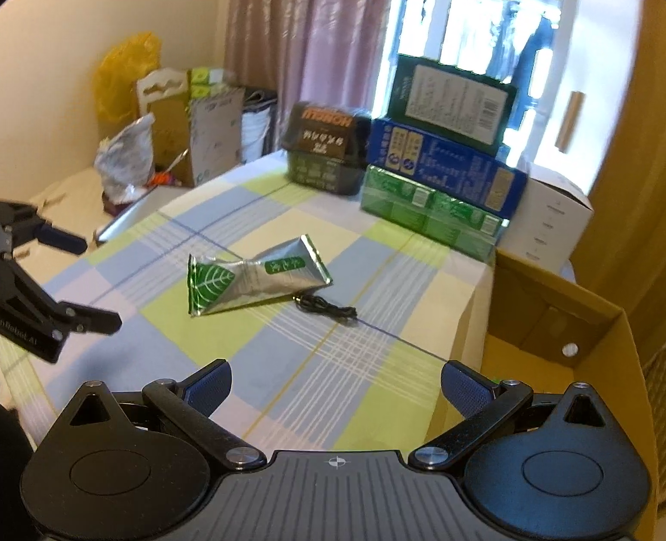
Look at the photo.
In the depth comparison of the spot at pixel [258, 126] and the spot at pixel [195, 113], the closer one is the spot at pixel [195, 113].
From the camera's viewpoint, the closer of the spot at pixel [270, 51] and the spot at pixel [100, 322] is the spot at pixel [100, 322].
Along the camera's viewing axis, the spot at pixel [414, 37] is 133 cm out.
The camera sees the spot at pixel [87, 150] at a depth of 127 cm.
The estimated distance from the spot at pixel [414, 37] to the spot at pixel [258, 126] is 95 cm.
